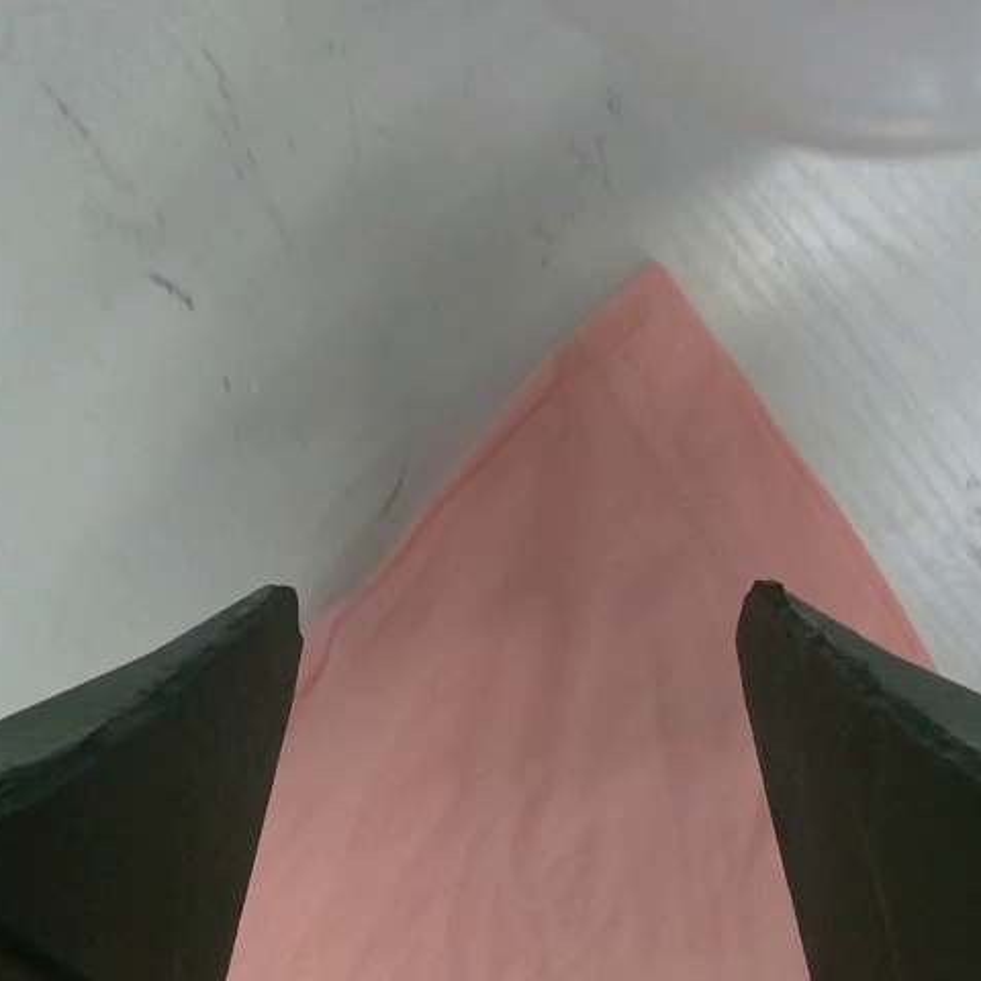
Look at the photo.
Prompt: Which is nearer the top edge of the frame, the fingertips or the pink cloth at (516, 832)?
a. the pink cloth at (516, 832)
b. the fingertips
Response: b

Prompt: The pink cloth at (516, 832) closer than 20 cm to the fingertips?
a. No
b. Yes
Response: b

